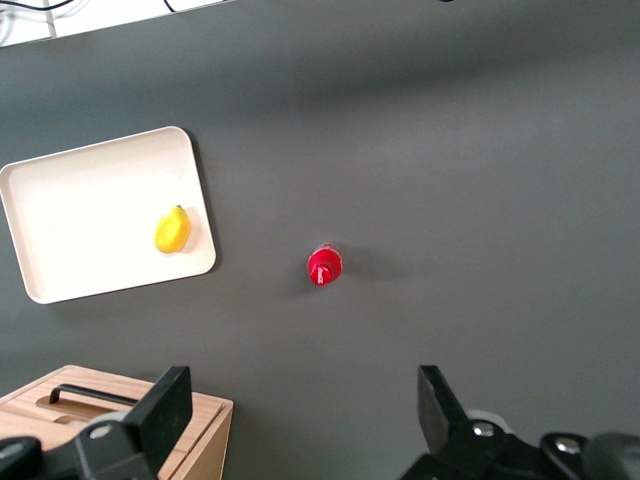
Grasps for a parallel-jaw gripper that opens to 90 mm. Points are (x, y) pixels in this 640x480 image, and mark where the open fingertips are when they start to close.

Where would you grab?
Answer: [[301, 275], [344, 262]]

